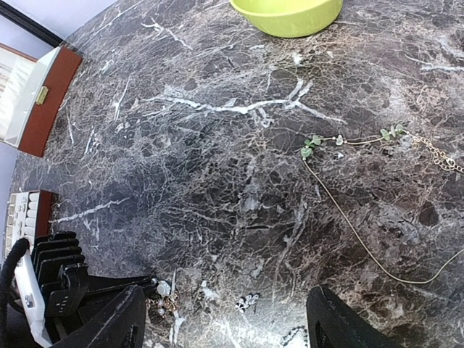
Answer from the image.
How much should the claw move across and up or down to aim at the bowl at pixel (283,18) (m)? Answer: right by 0.04, then up by 0.13
Please estimate how far the bowl lies ahead of the gripper tips along its pointing axis. Answer in m. Leave out the unit. Answer: 0.14
